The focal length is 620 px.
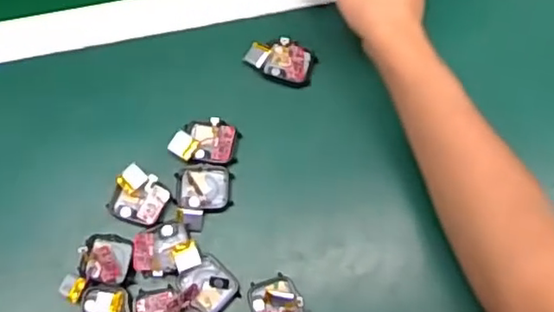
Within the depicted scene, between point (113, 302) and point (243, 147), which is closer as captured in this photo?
point (113, 302)

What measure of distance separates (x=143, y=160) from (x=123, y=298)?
113 millimetres

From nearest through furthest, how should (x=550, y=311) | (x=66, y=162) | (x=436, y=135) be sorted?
1. (x=550, y=311)
2. (x=436, y=135)
3. (x=66, y=162)

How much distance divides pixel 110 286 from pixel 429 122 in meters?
0.274

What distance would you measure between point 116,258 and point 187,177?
0.085 meters

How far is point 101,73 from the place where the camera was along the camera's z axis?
534 mm

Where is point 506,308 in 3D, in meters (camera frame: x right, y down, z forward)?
(0.156, 0.104, 0.429)

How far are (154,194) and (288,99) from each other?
0.139 meters

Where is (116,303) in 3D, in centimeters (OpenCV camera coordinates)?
(-12.4, 11.4, 47.3)

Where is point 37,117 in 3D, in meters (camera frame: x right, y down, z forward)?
(-0.206, -0.033, 0.528)

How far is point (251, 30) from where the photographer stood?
1.790 ft

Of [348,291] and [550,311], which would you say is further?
[348,291]

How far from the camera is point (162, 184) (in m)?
0.502

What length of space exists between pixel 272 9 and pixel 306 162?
146 millimetres

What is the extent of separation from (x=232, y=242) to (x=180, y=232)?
43 mm

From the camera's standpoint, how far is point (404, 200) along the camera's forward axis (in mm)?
511

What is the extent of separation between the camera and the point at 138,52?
534 mm

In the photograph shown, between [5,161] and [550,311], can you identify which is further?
[5,161]

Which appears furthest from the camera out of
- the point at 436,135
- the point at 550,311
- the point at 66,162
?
the point at 66,162

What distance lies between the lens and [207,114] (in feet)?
1.718

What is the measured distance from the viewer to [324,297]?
489 millimetres

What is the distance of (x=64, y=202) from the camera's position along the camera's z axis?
0.507m

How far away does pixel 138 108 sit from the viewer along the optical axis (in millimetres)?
524
